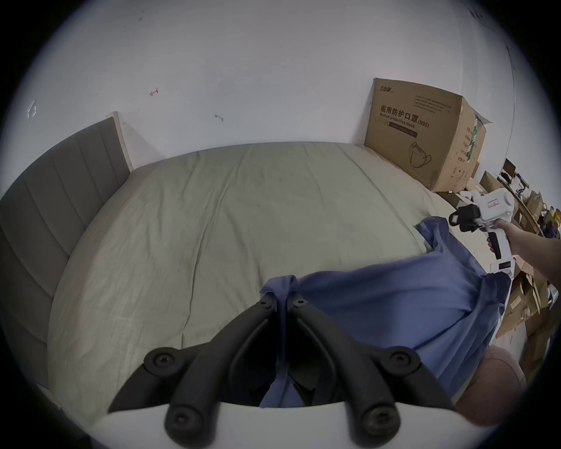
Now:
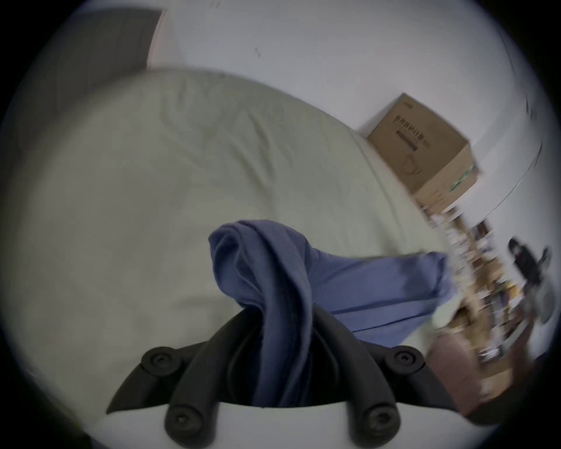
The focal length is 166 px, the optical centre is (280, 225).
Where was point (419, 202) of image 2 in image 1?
[442, 190]
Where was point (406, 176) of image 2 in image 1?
[420, 170]
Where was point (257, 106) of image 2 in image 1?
[235, 182]
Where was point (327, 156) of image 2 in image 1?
[323, 212]
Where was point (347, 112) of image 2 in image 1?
[333, 128]
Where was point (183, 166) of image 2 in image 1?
[176, 310]
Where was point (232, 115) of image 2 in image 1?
[209, 212]
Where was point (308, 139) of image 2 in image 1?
[297, 199]
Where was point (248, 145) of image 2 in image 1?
[230, 254]
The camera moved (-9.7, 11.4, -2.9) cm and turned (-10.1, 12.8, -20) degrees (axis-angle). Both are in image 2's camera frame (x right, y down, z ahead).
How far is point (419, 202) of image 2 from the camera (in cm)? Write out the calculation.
Same point in image 1: (442, 190)
Lens distortion: too large to triangulate
Estimated depth ≈ 75.6 cm
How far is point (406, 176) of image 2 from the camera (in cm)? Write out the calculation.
Same point in image 1: (420, 170)
Lens distortion: too large to triangulate
Estimated depth ≈ 73.5 cm
